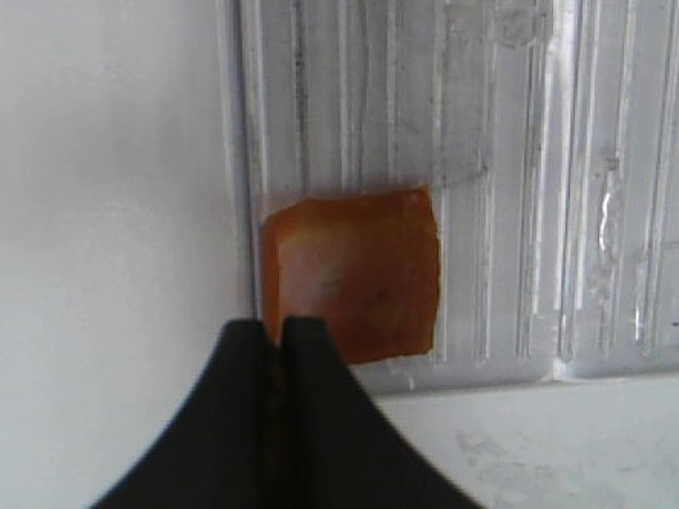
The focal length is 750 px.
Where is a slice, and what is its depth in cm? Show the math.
Pixel: (351, 262)
Endpoints: (262, 282), (438, 273)
Apparent span = sqrt((438 - 262)^2 + (282 - 273)^2) = 176 px
Actual span ≈ 4.2 cm
Depth = focal length * actual span / apparent span = 750 * 4.2 / 176 = 17.9 cm
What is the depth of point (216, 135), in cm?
17.4
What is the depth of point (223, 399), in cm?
9.1
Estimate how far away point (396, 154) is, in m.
0.178
